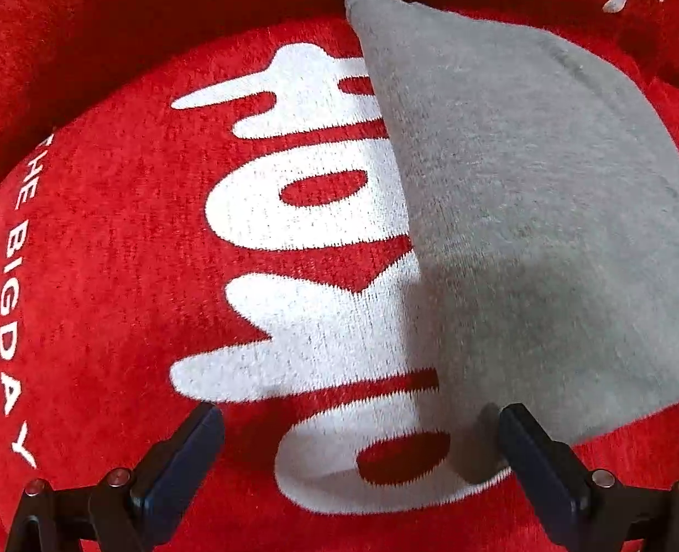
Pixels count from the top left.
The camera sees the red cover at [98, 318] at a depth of 16 centimeters.
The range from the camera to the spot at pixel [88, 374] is 15 centimeters.
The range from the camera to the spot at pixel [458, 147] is 14 centimeters.
